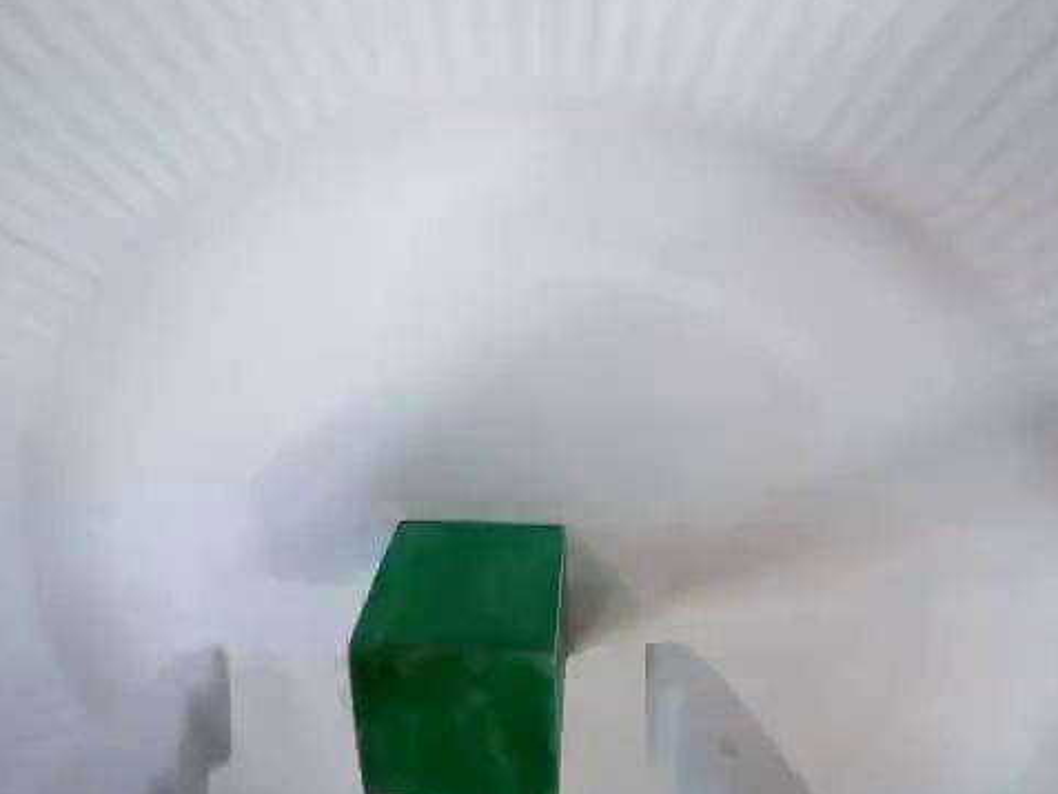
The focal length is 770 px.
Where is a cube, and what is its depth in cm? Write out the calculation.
Pixel: (455, 648)
Edge pixels: (349, 659), (561, 667)
Span in pixels = sqrt((561 - 349)^2 + (667 - 659)^2) = 212 px
Real span: about 2.3 cm
Depth = focal length * real span / span in pixels = 770 * 2.3 / 212 = 8.4 cm
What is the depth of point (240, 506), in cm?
10.7
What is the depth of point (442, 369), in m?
0.098
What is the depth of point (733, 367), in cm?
9.5
